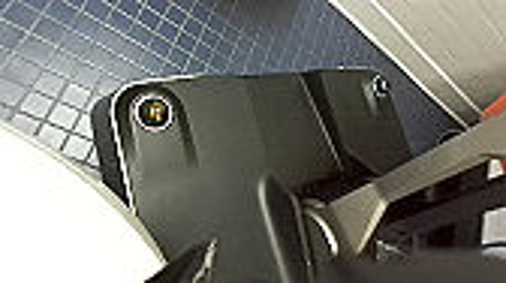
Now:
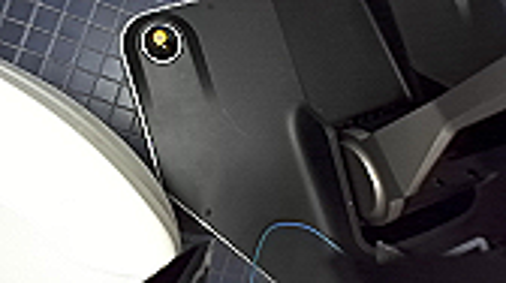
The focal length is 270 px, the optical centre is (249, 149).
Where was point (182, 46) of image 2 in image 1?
[172, 119]
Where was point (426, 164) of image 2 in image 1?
[369, 232]
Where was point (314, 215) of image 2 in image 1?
[280, 276]
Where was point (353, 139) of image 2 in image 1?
[313, 209]
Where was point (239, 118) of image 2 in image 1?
[217, 186]
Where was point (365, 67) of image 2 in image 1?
[312, 146]
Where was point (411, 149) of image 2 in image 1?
[357, 220]
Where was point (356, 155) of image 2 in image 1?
[316, 221]
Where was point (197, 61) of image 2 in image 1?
[184, 133]
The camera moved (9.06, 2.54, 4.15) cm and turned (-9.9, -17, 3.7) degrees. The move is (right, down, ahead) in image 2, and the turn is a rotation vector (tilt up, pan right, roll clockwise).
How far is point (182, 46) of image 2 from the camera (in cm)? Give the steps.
In image 1: (172, 119)
Lens distortion: small
Without the rotation = (172, 119) rotated by (9.9, 17, -3.7) degrees = (250, 75)
Shift in x = 250 - 182 = 68 px
Pixels from centre = 250 - 249 = 1 px
Depth = (focal length · move right - pixels from centre · move ahead) / shift = (270 · 9.06 - 1 · 4.15) / 68 = (2446.2 - 4.15) / 68 = 2442.05 / 68 = 35.9 cm
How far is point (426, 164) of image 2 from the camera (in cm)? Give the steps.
In image 1: (369, 232)
Lens distortion: small
Without the rotation = (369, 232) rotated by (9.9, 17, -3.7) degrees = (480, 183)
Shift in x = 480 - 426 = 54 px
Pixels from centre = 480 - 249 = 231 px
Depth = (focal length · move right - pixels from centre · move ahead) / shift = (270 · 9.06 - 231 · 4.15) / 54 = (2446.2 - 958.65) / 54 = 1487.55 / 54 = 27.5 cm
